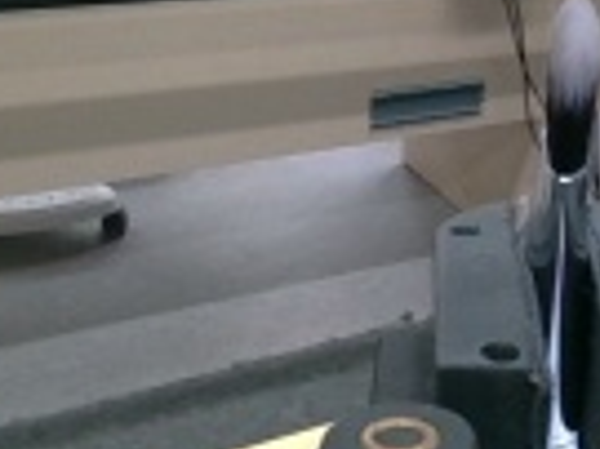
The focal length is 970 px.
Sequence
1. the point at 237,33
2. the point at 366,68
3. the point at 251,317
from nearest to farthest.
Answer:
the point at 237,33 → the point at 366,68 → the point at 251,317

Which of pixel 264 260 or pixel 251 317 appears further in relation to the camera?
pixel 264 260

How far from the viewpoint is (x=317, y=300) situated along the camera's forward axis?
5.887 feet

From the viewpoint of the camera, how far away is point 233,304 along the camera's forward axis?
1787mm

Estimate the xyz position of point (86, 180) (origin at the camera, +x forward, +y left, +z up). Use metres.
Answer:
(1.490, 0.306, 0.065)

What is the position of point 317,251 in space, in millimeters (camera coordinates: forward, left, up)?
(1966, -43, -54)

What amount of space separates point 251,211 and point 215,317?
430mm

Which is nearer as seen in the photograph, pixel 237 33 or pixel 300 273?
pixel 237 33

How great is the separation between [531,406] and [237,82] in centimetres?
145.1

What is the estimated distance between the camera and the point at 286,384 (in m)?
1.577

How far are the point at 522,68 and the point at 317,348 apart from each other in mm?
612

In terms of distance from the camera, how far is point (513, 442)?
7.9 centimetres

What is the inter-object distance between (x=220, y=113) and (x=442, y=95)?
0.394 meters

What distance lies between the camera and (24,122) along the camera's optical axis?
1415 millimetres

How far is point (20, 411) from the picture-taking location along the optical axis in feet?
5.002

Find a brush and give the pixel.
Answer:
(571, 117)

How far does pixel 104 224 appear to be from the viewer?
200.8 centimetres

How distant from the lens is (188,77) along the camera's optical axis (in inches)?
58.03
